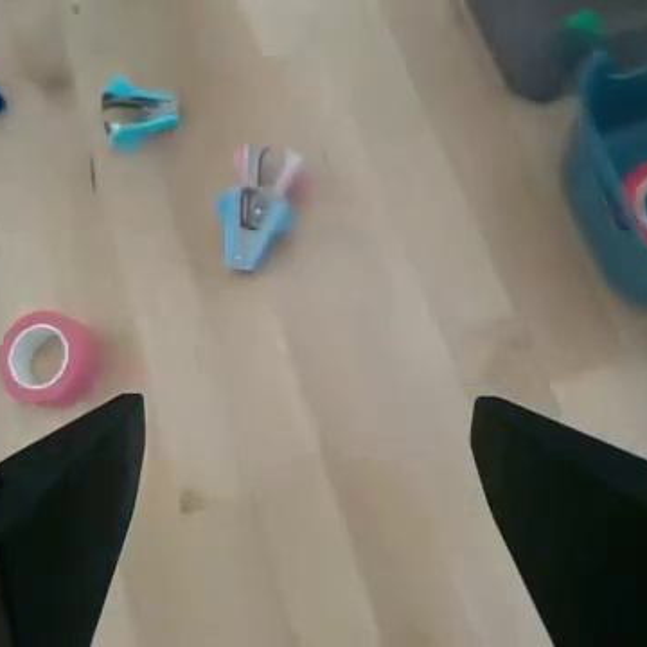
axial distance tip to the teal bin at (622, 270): 21.4 centimeters.
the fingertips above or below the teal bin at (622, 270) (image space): Below.
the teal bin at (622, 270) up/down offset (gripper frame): 3.0 centimeters down.
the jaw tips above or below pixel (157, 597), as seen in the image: Above.
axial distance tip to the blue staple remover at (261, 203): 29.0 centimeters.
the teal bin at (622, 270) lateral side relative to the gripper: Right.
